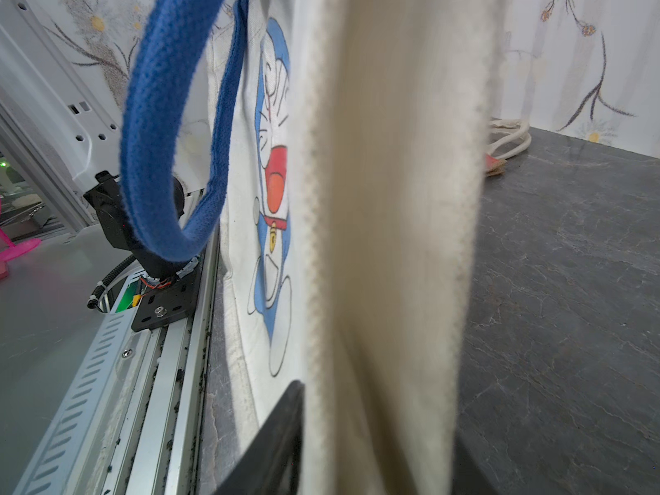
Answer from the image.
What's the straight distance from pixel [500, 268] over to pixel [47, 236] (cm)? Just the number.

90.5

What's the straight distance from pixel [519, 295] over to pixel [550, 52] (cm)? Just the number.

56.9

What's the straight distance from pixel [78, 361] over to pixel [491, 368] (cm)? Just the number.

44.2

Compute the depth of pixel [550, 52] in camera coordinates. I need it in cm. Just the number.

53.8

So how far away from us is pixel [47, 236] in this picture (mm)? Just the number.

677

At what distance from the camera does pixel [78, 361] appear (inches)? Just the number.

13.7

